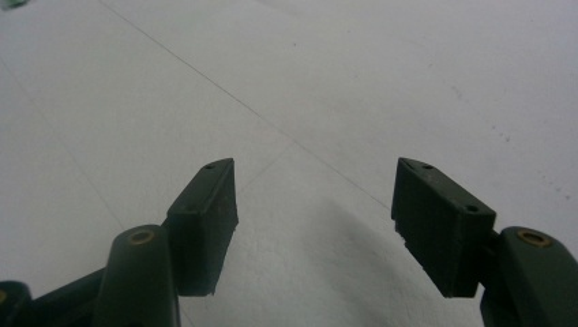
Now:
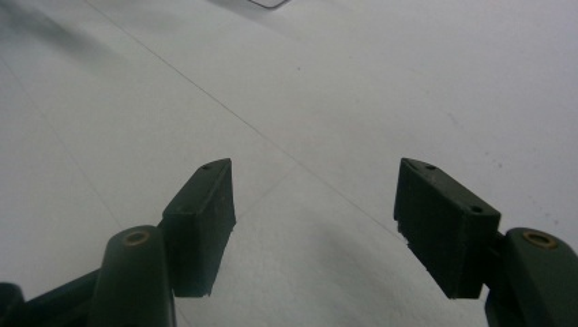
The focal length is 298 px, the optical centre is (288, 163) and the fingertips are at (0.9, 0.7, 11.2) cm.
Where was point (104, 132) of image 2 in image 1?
[94, 114]
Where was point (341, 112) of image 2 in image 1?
[339, 88]
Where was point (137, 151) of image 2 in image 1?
[127, 133]
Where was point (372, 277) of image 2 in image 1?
[371, 257]
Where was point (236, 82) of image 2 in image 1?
[229, 60]
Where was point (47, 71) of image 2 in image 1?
[33, 54]
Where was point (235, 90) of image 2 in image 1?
[228, 68]
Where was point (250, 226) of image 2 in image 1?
[243, 207]
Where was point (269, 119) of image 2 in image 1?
[263, 96]
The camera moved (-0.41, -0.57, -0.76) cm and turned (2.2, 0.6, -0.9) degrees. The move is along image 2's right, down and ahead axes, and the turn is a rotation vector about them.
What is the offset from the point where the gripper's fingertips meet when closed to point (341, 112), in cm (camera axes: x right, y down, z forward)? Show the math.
Match in image 1: (339, 88)
Lens distortion: small
With the camera's turn undone = (339, 88) rotated by (-2.2, -0.6, 0.9) degrees = (336, 101)
Parallax in y = 101 − 112 = -11 px
Pixels from centre = 101 − 163 = -62 px
Depth = (focal length × move down − pixels from centre × move ahead) / parallax = (298 × (-0.57) − (-62) × (-0.76)) / (-11) = (-169.86 − 47.12) / (-11) = -216.98 / (-11) = 19.7 cm
Right of the camera = (x − centre x) × depth / focal length = (341 − 288) × 19.7 / 298 = 3.5 cm
Down from the camera = (y − centre y) × depth / focal length = (112 − 163) × 19.7 / 298 = -3.4 cm
From the fingertips = (right, down, depth) − fingertips = (3.5, -3.4, 19.7) − (0.9, 0.7, 11.2) = (2.6, -4.1, 8.5) cm
Is that point where the fingertips would close? no
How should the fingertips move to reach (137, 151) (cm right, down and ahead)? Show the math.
Match in image 1: (127, 133)
Lens distortion: small
With the camera's turn undone = (127, 133) rotated by (-2.2, -0.6, 0.9) degrees = (124, 142)
Parallax in x = 124 − 137 = -13 px
Pixels from centre = 124 − 288 = -164 px
Depth = (focal length × move right − pixels from centre × move ahead) / parallax = (298 × (-0.41) − (-164) × (-0.76)) / (-13) = (-122.18 − 124.64) / (-13) = -246.82 / (-13) = 19.0 cm
Right of the camera = (x − centre x) × depth / focal length = (137 − 288) × 19.0 / 298 = -9.6 cm
Down from the camera = (y − centre y) × depth / focal length = (151 − 163) × 19.0 / 298 = -0.8 cm
From the fingertips = (right, down, depth) − fingertips = (-9.6, -0.8, 19.0) − (0.9, 0.7, 11.2) = (-10.5, -1.5, 7.8) cm
Is that point where the fingertips would close? no
